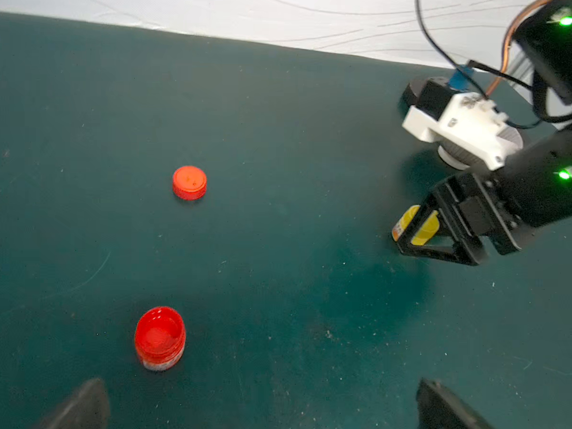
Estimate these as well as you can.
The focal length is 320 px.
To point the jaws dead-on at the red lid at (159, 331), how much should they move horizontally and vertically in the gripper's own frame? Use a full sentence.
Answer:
In the end effector's frame, pointing the fingers straight at the red lid at (159, 331) calls for a shift of 6.9 centimetres to the left and 6.8 centimetres down.
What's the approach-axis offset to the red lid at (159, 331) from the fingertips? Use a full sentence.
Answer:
Along the gripper's pointing direction, the red lid at (159, 331) lies ahead of the fingertips by 9.5 centimetres.
